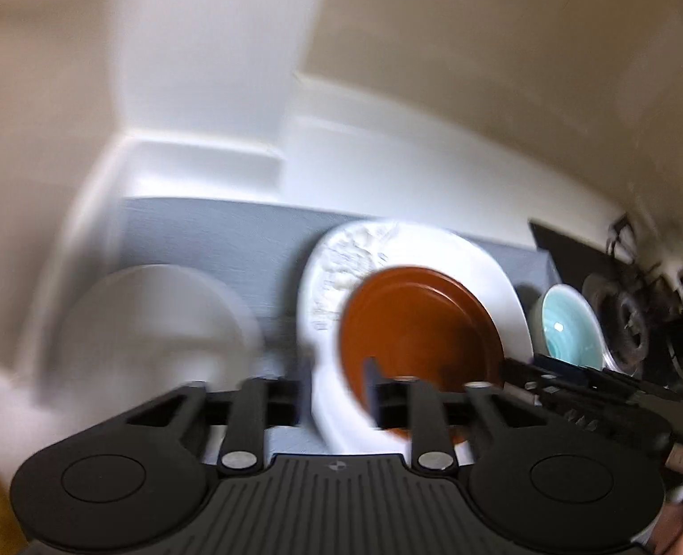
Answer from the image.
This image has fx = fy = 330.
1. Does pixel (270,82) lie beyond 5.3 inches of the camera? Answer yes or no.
yes
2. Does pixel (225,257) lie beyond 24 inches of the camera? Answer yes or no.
no
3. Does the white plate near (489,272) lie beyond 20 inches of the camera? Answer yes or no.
no
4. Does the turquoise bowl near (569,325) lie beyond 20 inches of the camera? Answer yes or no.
no
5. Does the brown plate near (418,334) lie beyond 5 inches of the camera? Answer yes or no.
yes
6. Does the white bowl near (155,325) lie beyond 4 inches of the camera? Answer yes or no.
yes
